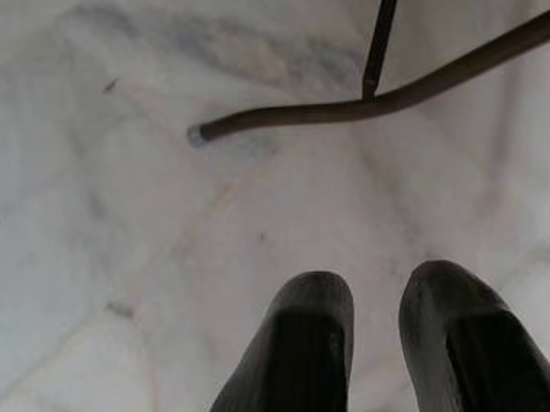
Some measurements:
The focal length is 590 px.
distance from camera to the spot at [152, 333] in cm?
Answer:
68.0
what depth is the spot at [183, 153] at
[cm]
Answer:
73.7
What's the camera depth reading for the spot at [32, 151] in cm?
Answer:
75.2
Find the depth of the spot at [502, 185]. [cm]
Answer:
70.9
What distance separates the spot at [533, 297] from the camera in cm?
Answer:
66.9
Tell me the distance between the camera and the spot at [168, 409]. [cm]
Answer:
65.7
